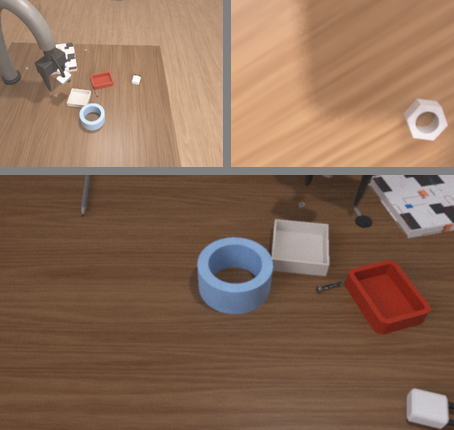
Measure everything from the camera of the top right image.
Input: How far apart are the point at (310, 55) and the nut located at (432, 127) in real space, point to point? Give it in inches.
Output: 1.5
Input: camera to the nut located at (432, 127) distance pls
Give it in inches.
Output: 5.1
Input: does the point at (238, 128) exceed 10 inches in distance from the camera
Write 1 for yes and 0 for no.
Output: 0
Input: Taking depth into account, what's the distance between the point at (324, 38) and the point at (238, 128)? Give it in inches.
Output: 1.4
